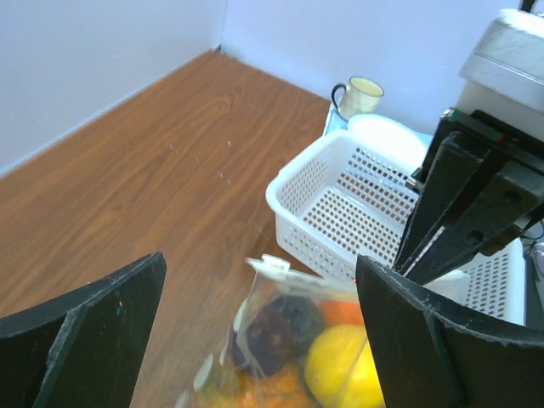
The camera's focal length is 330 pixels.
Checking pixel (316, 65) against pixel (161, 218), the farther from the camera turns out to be pixel (316, 65).
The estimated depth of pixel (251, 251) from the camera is 19.2 inches.
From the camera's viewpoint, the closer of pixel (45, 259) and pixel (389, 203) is pixel (45, 259).
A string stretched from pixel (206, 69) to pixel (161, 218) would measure 19.5 inches.
